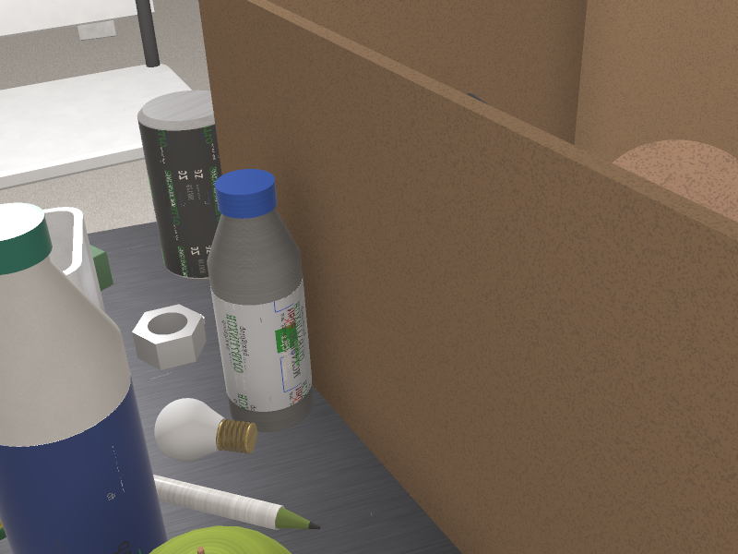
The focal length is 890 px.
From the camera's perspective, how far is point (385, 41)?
0.572m

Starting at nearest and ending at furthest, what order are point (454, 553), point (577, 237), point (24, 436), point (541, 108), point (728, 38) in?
1. point (577, 237)
2. point (24, 436)
3. point (454, 553)
4. point (728, 38)
5. point (541, 108)

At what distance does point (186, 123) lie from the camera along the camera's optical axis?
575 mm

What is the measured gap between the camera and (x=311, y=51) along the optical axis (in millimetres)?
399

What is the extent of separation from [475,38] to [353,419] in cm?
28.2

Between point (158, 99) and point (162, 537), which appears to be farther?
point (158, 99)

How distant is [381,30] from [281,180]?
14.9 centimetres

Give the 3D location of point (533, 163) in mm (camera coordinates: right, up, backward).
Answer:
(53, 36, -284)

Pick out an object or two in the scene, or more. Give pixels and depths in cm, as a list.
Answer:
- nut [172, 344]: 54.4 cm
- can [183, 177]: 59.2 cm
- marker [229, 505]: 43.7 cm
- bottle [259, 305]: 45.3 cm

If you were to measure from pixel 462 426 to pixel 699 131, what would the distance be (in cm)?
32.2

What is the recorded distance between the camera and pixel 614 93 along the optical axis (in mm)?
650

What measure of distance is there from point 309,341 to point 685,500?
0.279 meters

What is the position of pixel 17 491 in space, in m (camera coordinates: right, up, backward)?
(-0.135, -0.082, -0.339)

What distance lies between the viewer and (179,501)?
1.460 ft

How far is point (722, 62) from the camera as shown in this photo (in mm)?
560

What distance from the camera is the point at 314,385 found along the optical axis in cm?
52.9

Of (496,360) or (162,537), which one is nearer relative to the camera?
(496,360)

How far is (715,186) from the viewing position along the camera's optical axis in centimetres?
44.6
